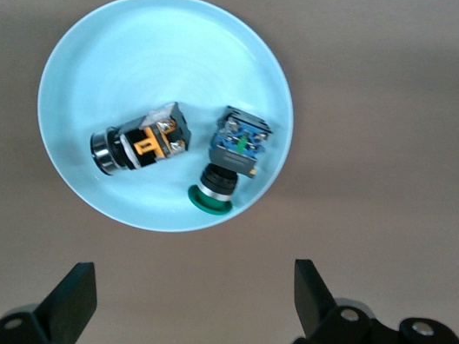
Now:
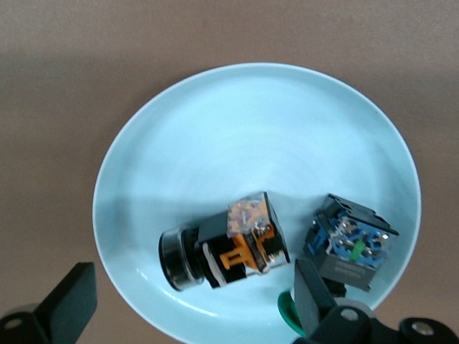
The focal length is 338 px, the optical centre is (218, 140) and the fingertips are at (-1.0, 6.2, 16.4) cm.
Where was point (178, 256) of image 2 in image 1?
[105, 149]
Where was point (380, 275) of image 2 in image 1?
[260, 165]
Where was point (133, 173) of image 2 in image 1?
[70, 85]
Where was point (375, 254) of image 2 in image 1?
[256, 148]
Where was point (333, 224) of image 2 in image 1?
[224, 125]
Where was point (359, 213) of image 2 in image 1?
[246, 117]
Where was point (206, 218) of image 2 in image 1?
[129, 121]
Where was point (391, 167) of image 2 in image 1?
[273, 85]
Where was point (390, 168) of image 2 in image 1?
[273, 86]
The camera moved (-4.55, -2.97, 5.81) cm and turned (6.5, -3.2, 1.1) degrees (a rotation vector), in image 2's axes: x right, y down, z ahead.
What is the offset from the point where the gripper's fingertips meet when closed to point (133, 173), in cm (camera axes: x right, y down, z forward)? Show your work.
Same point in image 1: (70, 85)
Lens distortion: small
Corrected for the turn = (70, 85) rotated by (-6.5, 3.2, -1.1) degrees = (93, 127)
Shift in y = 127 - 173 = -46 px
Pixels from centre = 127 - 140 = -13 px
Depth = (focal length * move down - pixels from centre * move ahead) / shift = (338 * (-2.97) - (-13) * 5.81) / (-46) = (-1003.86 - (-75.53)) / (-46) = -928.33 / (-46) = 20.2 cm
Right of the camera = (x - centre x) * depth / focal length = (133 - 218) * 20.2 / 338 = -5.1 cm
Down from the camera = (y - centre y) * depth / focal length = (173 - 140) * 20.2 / 338 = 2.0 cm
From the fingertips = (right, down, depth) - fingertips = (-5.1, 2.0, 20.2) - (-1.0, 6.2, 16.4) = (-4.1, -4.2, 3.8) cm
Between the fingers? no
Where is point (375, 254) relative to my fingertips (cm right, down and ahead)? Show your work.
Same point in image 1: (256, 148)
Lens distortion: small
Corrected for the turn = (256, 148) rotated by (-6.5, 3.2, -1.1) degrees = (276, 186)
Shift in x = 276 - 375 = -99 px
Pixels from centre = 276 - 218 = 58 px
Depth = (focal length * move right - pixels from centre * move ahead) / shift = (338 * (-4.55) - 58 * 5.81) / (-99) = (-1537.9 - 336.98) / (-99) = -1874.88 / (-99) = 18.9 cm
Right of the camera: about 9.0 cm
Down from the camera: about 6.5 cm
From the fingertips = (right, down, depth) - fingertips = (9.0, 6.5, 18.9) - (-1.0, 6.2, 16.4) = (10.0, 0.3, 2.5) cm
Between the fingers? no
